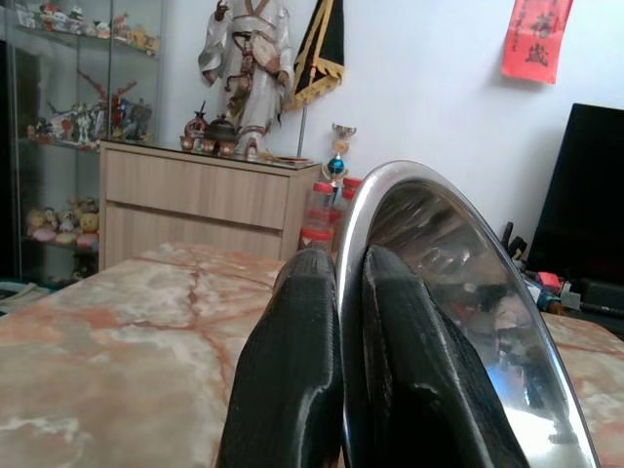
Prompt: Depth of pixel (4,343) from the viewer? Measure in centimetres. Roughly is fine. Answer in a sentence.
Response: From the viewpoint of this photo, pixel (4,343) is 41 centimetres away.

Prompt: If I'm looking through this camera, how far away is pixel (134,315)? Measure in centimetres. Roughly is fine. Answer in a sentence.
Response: Pixel (134,315) is at a depth of 50 centimetres.

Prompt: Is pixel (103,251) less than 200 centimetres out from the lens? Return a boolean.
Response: True

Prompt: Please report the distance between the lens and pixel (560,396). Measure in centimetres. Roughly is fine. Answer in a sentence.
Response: The estimated depth of pixel (560,396) from the camera is 19 centimetres.

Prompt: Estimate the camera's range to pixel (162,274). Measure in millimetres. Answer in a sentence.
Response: The distance between the lens and pixel (162,274) is 647 millimetres.

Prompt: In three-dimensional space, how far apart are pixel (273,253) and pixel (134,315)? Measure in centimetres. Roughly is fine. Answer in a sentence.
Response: Pixel (134,315) lies at a distance from pixel (273,253) of about 61 centimetres.

